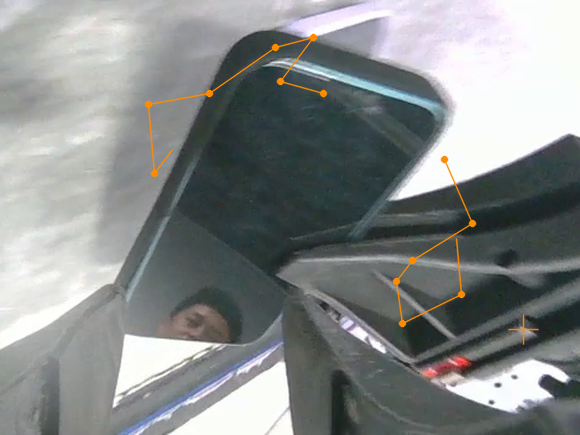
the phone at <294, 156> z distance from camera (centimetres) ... 16.5
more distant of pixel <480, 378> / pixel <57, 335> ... pixel <480, 378>
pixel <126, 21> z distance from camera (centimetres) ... 16.6
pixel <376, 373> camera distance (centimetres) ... 8.8
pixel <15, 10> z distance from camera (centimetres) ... 13.6
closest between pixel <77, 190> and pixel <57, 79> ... pixel <57, 79>
